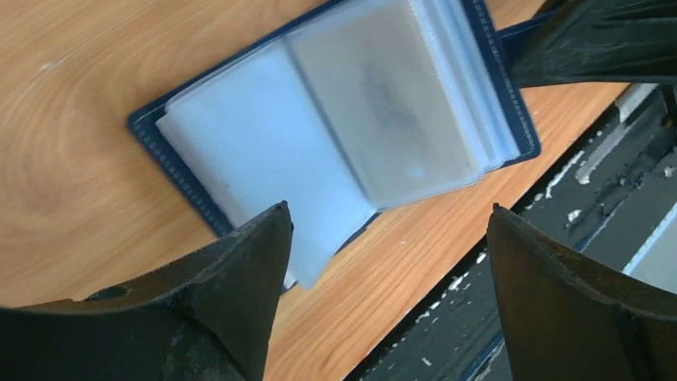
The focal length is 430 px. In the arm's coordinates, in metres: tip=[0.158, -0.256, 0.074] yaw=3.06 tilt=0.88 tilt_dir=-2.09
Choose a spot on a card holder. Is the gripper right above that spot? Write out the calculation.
Card holder: pixel (387, 86)
Going straight down, the gripper lands at: (334, 187)
Error right in the image: about 0.015 m
Error up in the image: about 0.046 m
Image right, in the arm's axes = (cos(yaw), sin(yaw)) = (cos(3.06), sin(3.06)) = (-0.997, 0.082)
Image up, in the arm's axes = (-sin(yaw), cos(yaw)) = (-0.082, -0.997)
Move = error right * image right + error up * image up = 0.015 * (-0.997, 0.082) + 0.046 * (-0.082, -0.997) = (-0.019, -0.045) m
Goal = tip + move = (0.158, -0.256) + (-0.019, -0.045) = (0.139, -0.301) m
Length of the move = sqrt((-0.019)^2 + (-0.045)^2) = 0.049 m
Lined up (within 0.02 m)? 0.049 >= 0.02, so no
